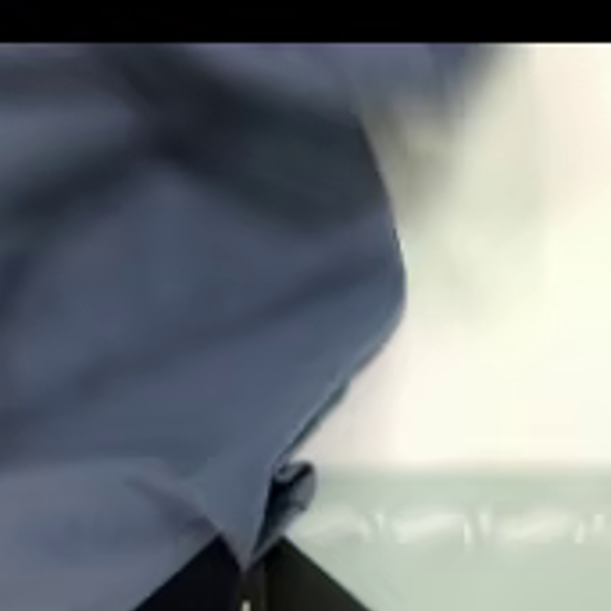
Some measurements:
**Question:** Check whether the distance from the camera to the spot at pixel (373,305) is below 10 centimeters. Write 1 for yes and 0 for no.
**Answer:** 0

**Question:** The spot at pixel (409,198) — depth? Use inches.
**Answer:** Maybe 10.8 inches.

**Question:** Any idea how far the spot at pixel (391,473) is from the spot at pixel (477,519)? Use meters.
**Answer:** About 0.033 meters apart.

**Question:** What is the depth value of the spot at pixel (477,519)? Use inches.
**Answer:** It's 11.2 inches away.

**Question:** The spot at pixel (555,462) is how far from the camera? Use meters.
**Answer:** The camera is 0.275 meters from the spot at pixel (555,462).

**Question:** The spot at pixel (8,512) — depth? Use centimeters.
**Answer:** That's 30.1 centimeters.

